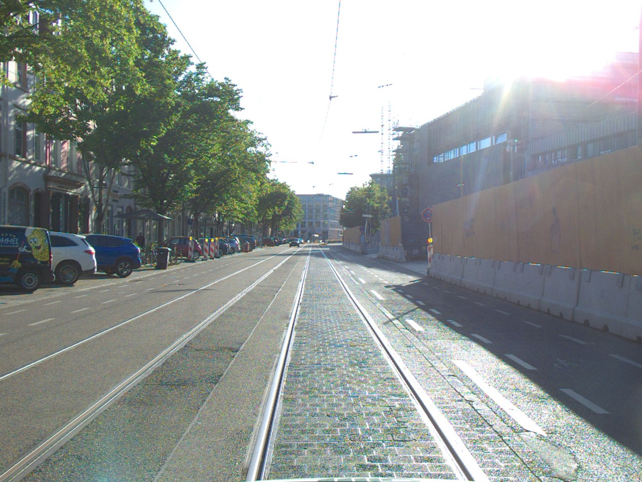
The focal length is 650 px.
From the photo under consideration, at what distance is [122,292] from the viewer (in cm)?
1908

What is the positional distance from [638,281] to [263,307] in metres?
7.62

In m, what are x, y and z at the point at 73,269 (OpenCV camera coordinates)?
(-8.32, 0.91, 21.97)

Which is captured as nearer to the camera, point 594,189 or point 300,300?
point 594,189

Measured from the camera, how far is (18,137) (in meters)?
31.6

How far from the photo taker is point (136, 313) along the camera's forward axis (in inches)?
511

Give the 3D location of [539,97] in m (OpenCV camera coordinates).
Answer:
(24.10, -15.04, 70.98)

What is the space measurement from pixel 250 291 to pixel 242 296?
143cm

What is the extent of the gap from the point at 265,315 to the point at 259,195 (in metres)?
64.1

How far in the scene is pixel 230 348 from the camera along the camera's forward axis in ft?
29.5

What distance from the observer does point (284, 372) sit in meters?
7.64

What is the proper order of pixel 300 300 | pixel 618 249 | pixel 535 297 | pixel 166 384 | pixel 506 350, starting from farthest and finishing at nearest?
pixel 300 300
pixel 535 297
pixel 618 249
pixel 506 350
pixel 166 384

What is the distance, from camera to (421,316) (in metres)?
13.0

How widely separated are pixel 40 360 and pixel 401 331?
216 inches

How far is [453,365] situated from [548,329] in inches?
166

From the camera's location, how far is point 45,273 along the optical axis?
19181 mm

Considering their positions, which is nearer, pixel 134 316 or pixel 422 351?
pixel 422 351

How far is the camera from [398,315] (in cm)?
1329

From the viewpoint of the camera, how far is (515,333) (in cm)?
1079

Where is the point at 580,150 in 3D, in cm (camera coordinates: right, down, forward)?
(2532, -836, 6261)

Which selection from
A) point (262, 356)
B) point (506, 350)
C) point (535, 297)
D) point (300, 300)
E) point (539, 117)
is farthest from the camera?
point (539, 117)

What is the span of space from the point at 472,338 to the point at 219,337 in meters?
3.93

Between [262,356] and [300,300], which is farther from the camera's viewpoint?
[300,300]
